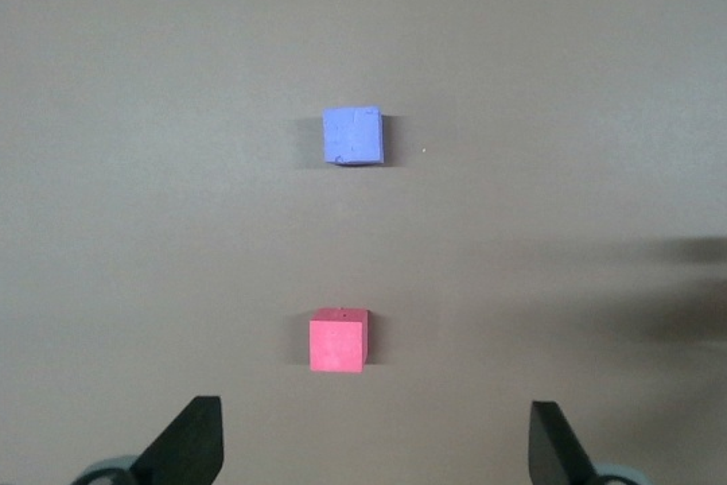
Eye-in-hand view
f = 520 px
Increasing the gripper's distance from the red-pink cube at pixel (338, 329) requires a lateral move to the right.
From the red-pink cube at pixel (338, 329), the spot where the purple cube at pixel (353, 127) is lies, in the camera's frame, 0.7 in to the right, 8.8 in up and 0.8 in back.
